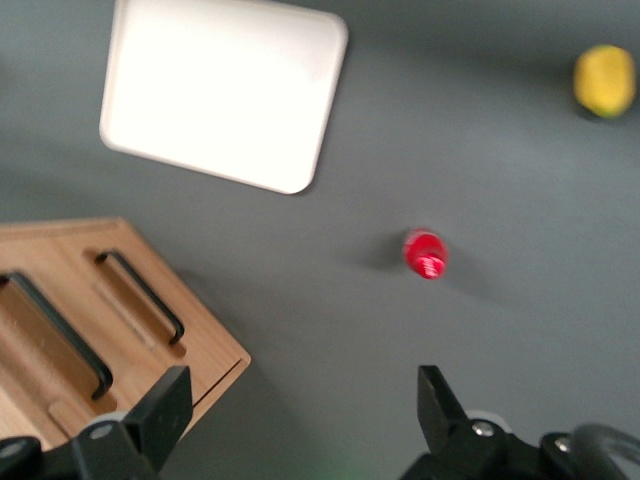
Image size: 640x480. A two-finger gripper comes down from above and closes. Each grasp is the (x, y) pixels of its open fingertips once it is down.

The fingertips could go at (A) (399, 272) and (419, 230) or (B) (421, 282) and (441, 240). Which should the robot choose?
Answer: B

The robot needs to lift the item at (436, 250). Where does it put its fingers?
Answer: [[400, 266], [451, 245]]

